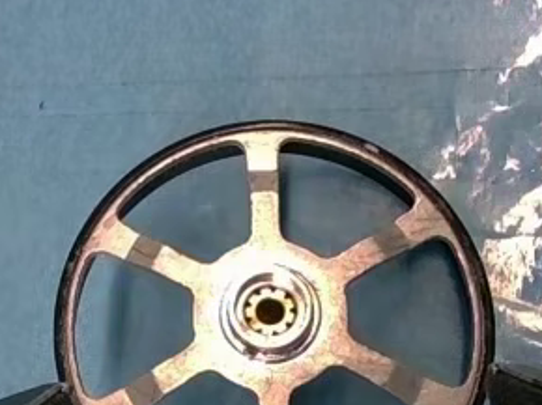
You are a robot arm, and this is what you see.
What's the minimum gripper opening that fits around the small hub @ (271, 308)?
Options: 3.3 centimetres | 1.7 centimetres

1.7 centimetres

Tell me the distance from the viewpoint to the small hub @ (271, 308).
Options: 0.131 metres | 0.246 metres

0.131 metres

